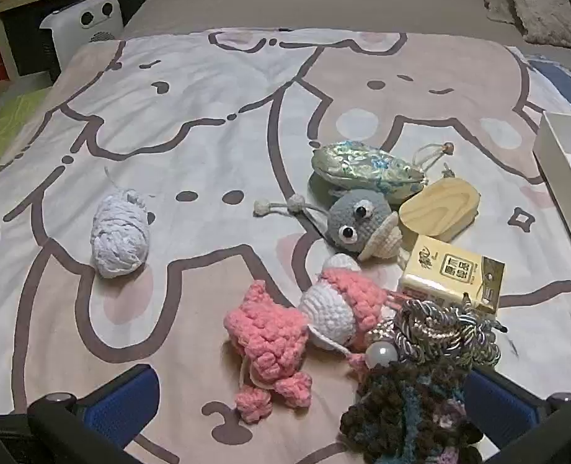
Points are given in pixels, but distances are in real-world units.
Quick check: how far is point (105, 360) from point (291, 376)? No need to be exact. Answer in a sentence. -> Point (105, 360) and point (291, 376) sit about 5 inches from each other.
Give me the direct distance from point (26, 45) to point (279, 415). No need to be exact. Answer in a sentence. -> In the real scene, point (26, 45) and point (279, 415) are separated by 56 inches, point to point.
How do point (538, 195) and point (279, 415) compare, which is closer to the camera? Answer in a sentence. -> Between point (538, 195) and point (279, 415), the one that comes first in depth is point (279, 415).
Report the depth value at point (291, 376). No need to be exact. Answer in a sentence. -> Point (291, 376) is at a depth of 10 inches.
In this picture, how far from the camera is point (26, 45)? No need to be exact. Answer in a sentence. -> The distance between the lens and point (26, 45) is 48 inches.
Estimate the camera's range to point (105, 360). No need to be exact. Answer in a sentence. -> Looking through the camera, point (105, 360) is about 11 inches away.
